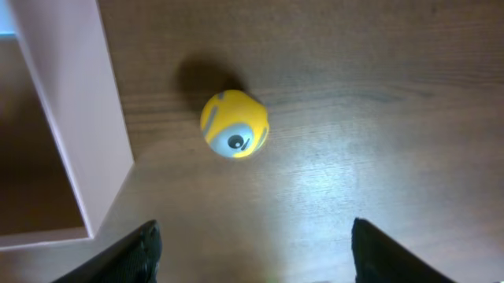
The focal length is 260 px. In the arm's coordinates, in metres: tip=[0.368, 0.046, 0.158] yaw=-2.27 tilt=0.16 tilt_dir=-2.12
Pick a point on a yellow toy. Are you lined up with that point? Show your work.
Yellow toy: at (235, 125)
Going straight down, the gripper lands at: (227, 129)
Offset right in the picture ≈ 0.005 m
Offset up in the picture ≈ 0.003 m
Picture right, in the arm's axes = (cos(yaw), sin(yaw)) = (cos(-2.27), sin(-2.27)) = (-0.644, -0.765)
Picture up, in the arm's axes = (-sin(yaw), cos(yaw)) = (0.765, -0.644)
Move = offset right × picture right + offset up × picture up = 0.005 × (-0.644, -0.765) + 0.003 × (0.765, -0.644) = (-0.001, -0.006) m
Goal = tip + move = (0.368, 0.046) + (-0.001, -0.006) = (0.367, 0.040) m
Length of the move = √((-0.001)² + (-0.006)²) = 0.006 m
Lined up (within 0.02 m)? 0.006 < 0.02, so yes
